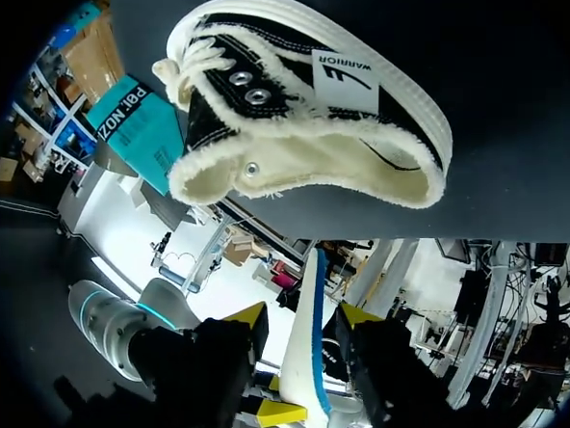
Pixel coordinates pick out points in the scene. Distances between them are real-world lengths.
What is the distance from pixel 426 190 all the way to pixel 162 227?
3.543 m

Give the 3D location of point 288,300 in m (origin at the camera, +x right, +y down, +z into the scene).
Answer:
(0.039, 1.300, 2.871)

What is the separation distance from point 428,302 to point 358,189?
13.104ft

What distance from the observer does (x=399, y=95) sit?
86 millimetres

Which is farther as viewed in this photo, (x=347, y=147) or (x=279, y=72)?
(x=347, y=147)

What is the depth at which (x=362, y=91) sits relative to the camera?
3.21 inches

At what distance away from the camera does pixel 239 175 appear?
143mm

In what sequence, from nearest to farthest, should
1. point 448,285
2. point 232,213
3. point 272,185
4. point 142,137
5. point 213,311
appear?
point 272,185
point 142,137
point 232,213
point 448,285
point 213,311

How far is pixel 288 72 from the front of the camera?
8.1 cm

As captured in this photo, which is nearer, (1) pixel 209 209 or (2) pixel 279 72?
(2) pixel 279 72

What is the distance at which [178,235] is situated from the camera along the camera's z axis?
9.062ft

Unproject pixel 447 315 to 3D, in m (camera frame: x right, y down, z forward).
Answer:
(3.213, 1.993, 2.678)

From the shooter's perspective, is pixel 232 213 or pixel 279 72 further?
pixel 232 213

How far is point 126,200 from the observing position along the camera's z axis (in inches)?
107.00

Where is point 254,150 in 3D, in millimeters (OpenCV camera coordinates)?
(-23, -47, 144)

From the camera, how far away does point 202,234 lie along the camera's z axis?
113.38 inches

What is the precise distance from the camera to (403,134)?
83 millimetres

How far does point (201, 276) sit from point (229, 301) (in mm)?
1735

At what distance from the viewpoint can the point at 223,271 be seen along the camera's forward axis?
3127 millimetres

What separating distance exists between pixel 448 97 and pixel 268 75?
4.42 inches

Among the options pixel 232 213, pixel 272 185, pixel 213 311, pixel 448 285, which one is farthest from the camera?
pixel 213 311

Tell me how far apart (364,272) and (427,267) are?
1011 mm

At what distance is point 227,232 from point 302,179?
1.524 m
